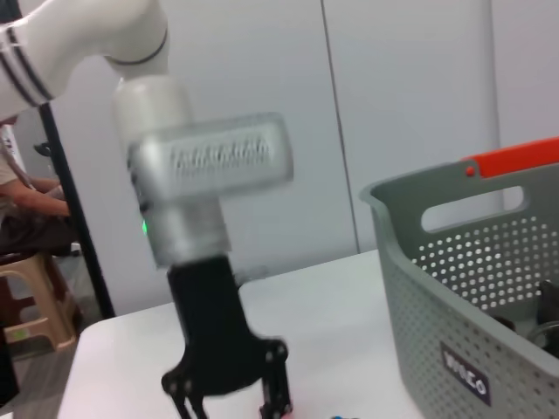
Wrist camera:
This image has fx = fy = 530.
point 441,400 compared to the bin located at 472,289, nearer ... point 441,400
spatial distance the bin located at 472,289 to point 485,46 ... 40.1 cm
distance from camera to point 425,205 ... 49.9 cm
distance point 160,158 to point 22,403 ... 193.3 cm
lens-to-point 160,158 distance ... 36.7 cm
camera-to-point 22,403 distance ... 193.4 cm
